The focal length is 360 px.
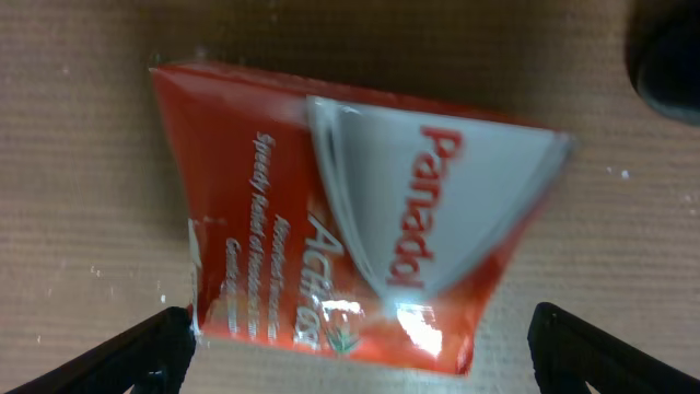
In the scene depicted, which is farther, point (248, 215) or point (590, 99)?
point (590, 99)

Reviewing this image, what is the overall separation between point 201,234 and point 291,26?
0.063 meters

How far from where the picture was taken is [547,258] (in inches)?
4.82

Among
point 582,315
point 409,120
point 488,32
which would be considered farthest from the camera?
point 582,315

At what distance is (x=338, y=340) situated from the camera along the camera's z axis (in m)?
0.094

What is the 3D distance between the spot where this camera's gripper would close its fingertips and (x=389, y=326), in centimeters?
1.1

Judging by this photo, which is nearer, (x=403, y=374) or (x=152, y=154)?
(x=152, y=154)

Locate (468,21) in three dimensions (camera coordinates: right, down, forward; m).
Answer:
(0.033, -0.050, 0.100)

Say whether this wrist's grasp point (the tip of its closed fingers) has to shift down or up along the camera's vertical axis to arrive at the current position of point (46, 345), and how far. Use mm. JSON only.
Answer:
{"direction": "down", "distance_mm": 25}

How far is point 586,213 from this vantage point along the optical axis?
11.7cm

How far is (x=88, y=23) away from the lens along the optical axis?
4.05 inches

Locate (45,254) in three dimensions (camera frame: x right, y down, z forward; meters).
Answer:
(-0.112, 0.021, 0.128)

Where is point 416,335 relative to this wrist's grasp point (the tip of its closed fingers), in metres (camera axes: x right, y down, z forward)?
(0.018, 0.003, -0.002)

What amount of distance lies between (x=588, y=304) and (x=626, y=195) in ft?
0.137

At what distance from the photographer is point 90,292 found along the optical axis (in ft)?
0.434

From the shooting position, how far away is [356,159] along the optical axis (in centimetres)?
7.5

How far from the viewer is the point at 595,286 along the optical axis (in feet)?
0.411

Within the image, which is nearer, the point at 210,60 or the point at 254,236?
the point at 254,236

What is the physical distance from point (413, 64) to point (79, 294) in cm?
14.6

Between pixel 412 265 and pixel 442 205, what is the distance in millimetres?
16

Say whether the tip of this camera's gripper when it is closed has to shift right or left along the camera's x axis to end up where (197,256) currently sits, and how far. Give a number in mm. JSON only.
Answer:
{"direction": "left", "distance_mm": 36}

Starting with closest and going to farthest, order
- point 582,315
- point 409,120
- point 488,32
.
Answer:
point 409,120 → point 488,32 → point 582,315

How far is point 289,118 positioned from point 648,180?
11.5cm

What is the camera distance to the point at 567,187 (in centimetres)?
11.4

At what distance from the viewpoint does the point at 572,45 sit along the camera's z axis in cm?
10.1

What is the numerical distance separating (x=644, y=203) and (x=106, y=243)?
0.184 m

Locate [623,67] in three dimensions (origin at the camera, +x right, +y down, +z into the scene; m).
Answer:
(0.079, -0.038, 0.102)
